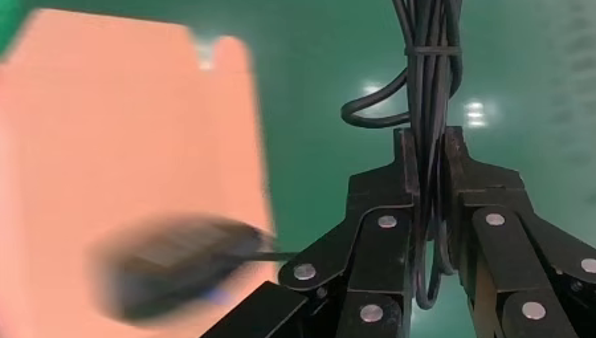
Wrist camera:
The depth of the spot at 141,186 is 19 inches.
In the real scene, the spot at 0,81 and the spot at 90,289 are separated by 6 inches, point to point.
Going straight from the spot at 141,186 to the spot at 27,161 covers 3 inches.
